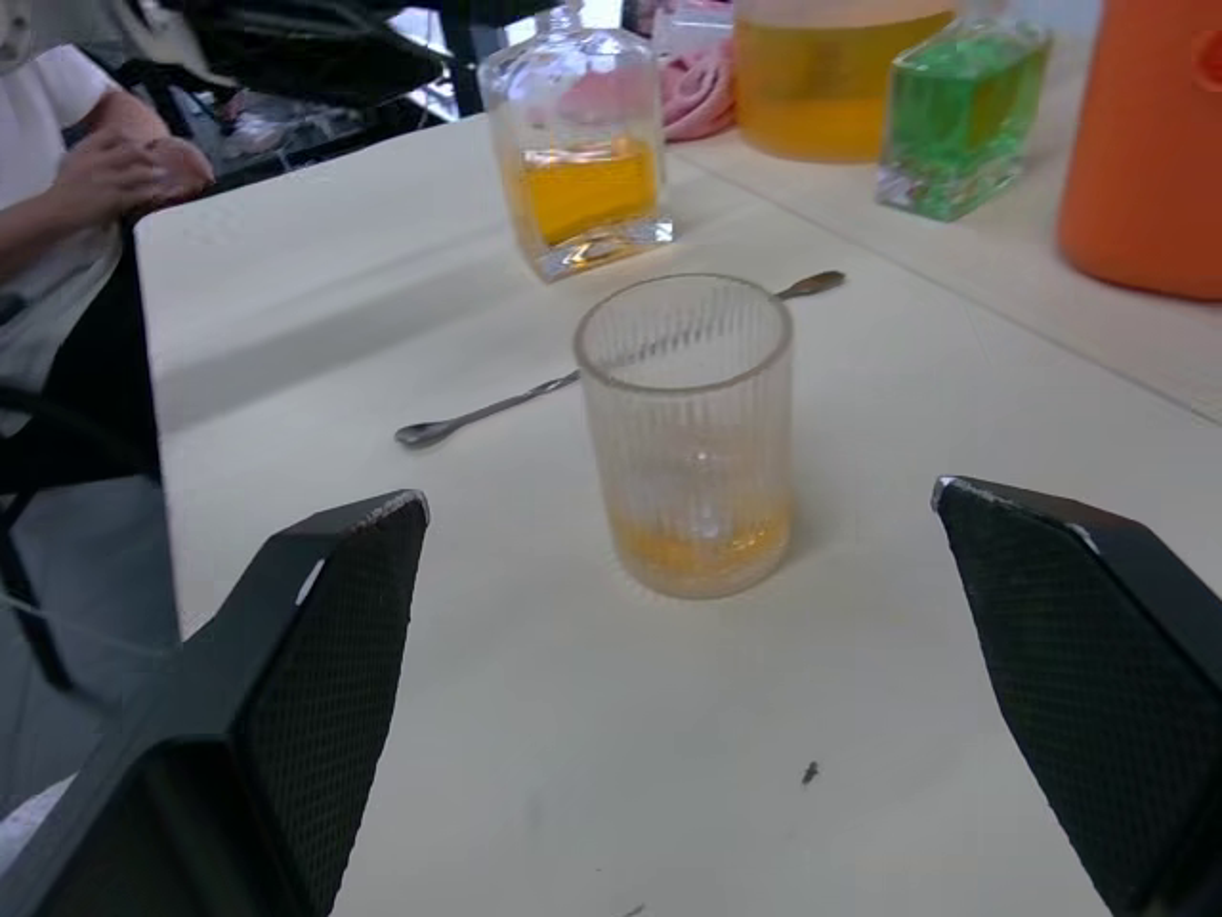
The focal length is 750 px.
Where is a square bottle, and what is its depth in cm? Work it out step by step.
Pixel: (577, 144)
Endpoints: (497, 155), (661, 119)
Span in the image = sqrt((661 - 497)^2 + (155 - 119)^2) = 168 px
Real span ≈ 9.5 cm
Depth = focal length * real span / span in the image = 750 * 9.5 / 168 = 42.4 cm
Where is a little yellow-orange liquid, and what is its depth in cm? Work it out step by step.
Pixel: (697, 551)
Endpoints: (621, 555), (783, 548)
Span in the image = sqrt((783 - 621)^2 + (555 - 548)^2) = 162 px
Real span ≈ 5.7 cm
Depth = focal length * real span / span in the image = 750 * 5.7 / 162 = 26.4 cm
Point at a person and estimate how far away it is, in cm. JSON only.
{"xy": [77, 172], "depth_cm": 85.6}
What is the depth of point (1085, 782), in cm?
7.3
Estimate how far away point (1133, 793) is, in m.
0.07
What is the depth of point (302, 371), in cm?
41.3
